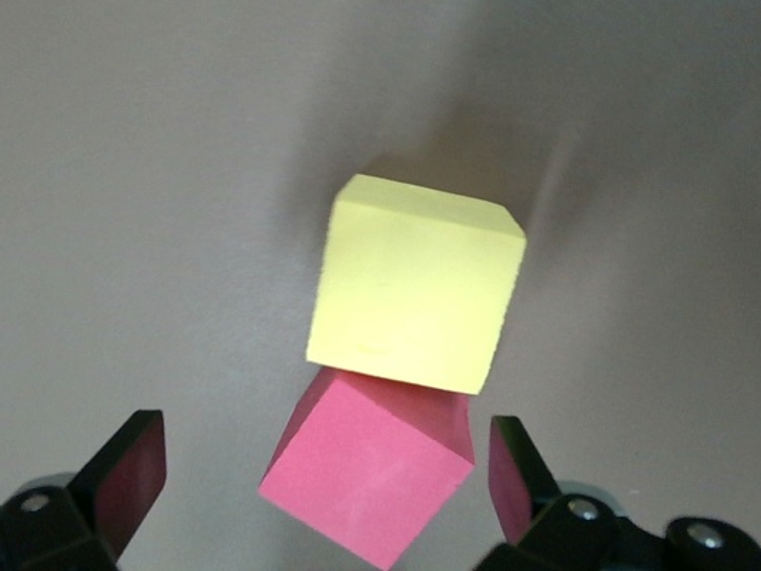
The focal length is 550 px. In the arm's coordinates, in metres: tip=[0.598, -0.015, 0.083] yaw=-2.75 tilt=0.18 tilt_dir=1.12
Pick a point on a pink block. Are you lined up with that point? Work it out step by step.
Pink block: pixel (375, 450)
Spot straight below the gripper: (345, 392)
Error right in the image ≈ 0.010 m
Error up in the image ≈ -0.023 m
Image right, in the arm's axes = (cos(yaw), sin(yaw)) = (cos(-2.75), sin(-2.75)) = (-0.924, -0.382)
Image up, in the arm's axes = (-sin(yaw), cos(yaw)) = (0.382, -0.924)
Move = error right * image right + error up * image up = 0.010 * (-0.924, -0.382) + (-0.023) * (0.382, -0.924) = (-0.018, 0.017) m
Goal = tip + move = (0.598, -0.015) + (-0.018, 0.017) = (0.580, 0.002) m
Length of the move = sqrt((-0.018)^2 + 0.017^2) = 0.025 m
Lined up (within 0.02 m)? 0.025 >= 0.02, so no
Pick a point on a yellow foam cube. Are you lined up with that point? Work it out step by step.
Yellow foam cube: pixel (422, 261)
Spot straight below the gripper: (345, 392)
Error right in the image ≈ 0.027 m
Error up in the image ≈ 0.049 m
Image right, in the arm's axes = (cos(yaw), sin(yaw)) = (cos(-2.75), sin(-2.75)) = (-0.924, -0.382)
Image up, in the arm's axes = (-sin(yaw), cos(yaw)) = (0.382, -0.924)
Move = error right * image right + error up * image up = 0.027 * (-0.924, -0.382) + 0.049 * (0.382, -0.924) = (-0.006, -0.056) m
Goal = tip + move = (0.598, -0.015) + (-0.006, -0.056) = (0.592, -0.071) m
Length of the move = sqrt((-0.006)^2 + (-0.056)^2) = 0.056 m
Lined up (within 0.02 m)? 0.056 >= 0.02, so no
